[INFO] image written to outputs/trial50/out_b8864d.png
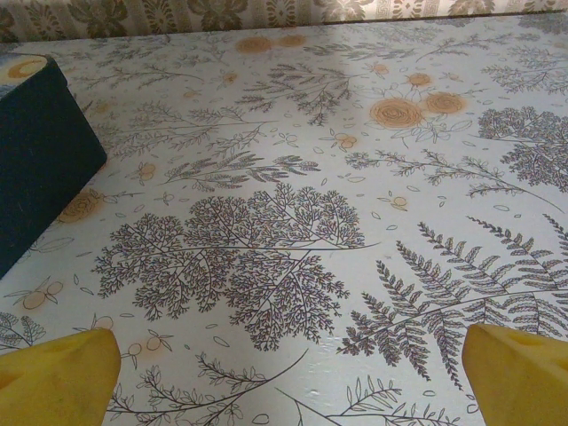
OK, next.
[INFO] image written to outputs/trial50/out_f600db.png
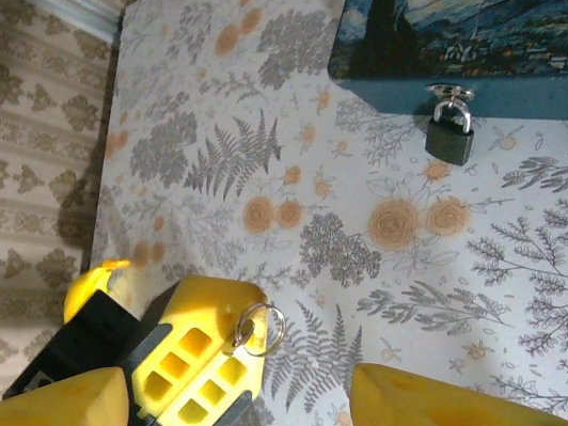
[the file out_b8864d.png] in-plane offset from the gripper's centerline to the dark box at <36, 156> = left: 14.8cm, up: 1.6cm
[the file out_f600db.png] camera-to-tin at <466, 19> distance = 24.9cm
